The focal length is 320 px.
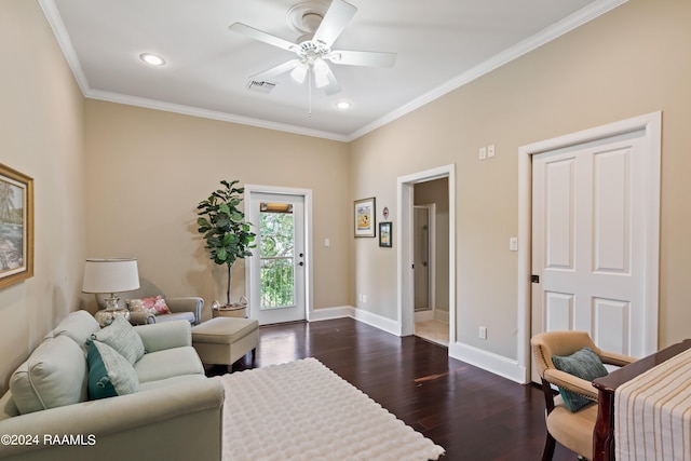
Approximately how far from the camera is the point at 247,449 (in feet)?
6.49

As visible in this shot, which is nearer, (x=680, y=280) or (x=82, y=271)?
(x=680, y=280)

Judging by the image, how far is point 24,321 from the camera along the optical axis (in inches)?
75.4

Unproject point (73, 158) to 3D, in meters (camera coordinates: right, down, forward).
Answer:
(-2.69, -0.72, 3.21)

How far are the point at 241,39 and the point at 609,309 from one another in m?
3.61

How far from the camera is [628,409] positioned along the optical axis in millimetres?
954

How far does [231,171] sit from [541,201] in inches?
151

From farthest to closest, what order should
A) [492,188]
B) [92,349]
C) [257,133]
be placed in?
[257,133] → [492,188] → [92,349]

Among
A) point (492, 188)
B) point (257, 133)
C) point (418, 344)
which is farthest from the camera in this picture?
point (257, 133)

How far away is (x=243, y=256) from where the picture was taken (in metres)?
4.30

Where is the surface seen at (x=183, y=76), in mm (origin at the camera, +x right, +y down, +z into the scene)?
(-1725, -1639, 3443)

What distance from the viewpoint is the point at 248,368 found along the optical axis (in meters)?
3.26

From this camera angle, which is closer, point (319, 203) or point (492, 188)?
point (492, 188)

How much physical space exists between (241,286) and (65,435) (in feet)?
11.2

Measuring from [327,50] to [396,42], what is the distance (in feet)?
2.49

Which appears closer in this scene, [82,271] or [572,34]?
[572,34]

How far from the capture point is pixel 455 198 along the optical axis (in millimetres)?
3586

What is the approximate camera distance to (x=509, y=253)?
3.03 metres

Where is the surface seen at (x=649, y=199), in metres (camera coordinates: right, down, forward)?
(2.00, -0.21, 2.13)

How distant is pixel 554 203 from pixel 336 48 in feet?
7.67

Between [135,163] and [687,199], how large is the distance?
5.17 m

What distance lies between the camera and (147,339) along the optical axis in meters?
2.61

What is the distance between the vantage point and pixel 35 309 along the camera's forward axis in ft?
6.88
